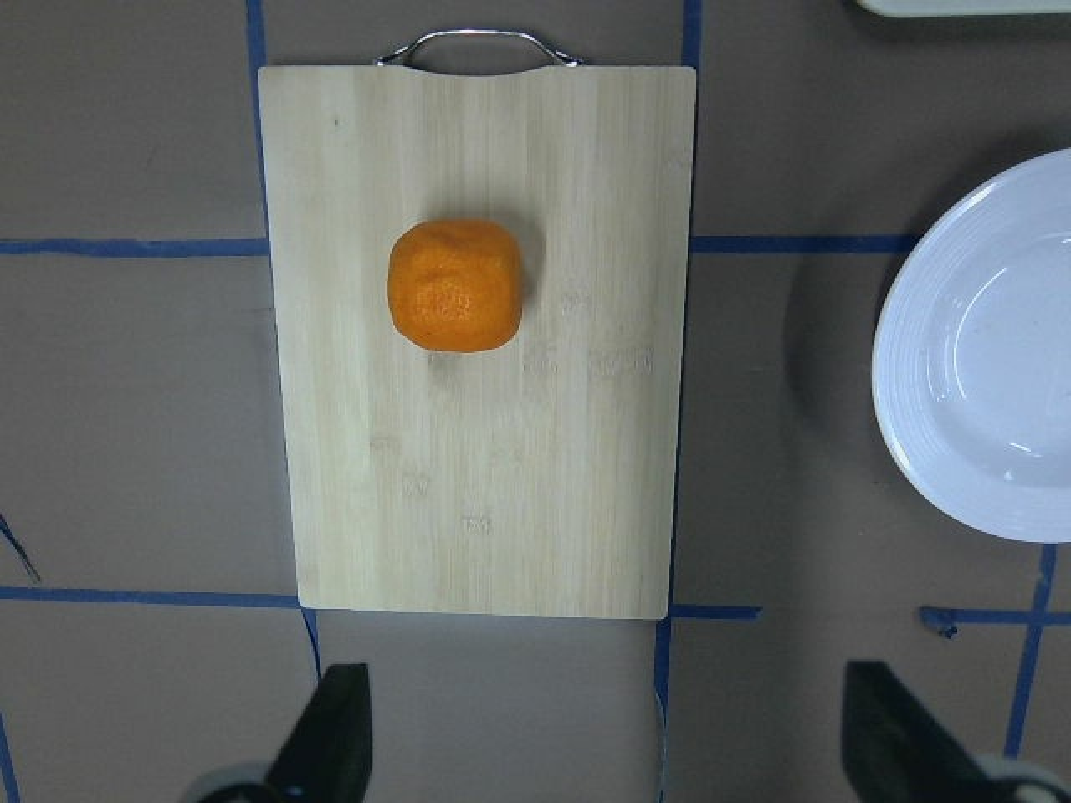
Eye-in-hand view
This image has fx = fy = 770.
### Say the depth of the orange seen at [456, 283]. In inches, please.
roughly 15.3 inches

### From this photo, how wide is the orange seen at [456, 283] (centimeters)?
roughly 6.9 centimeters

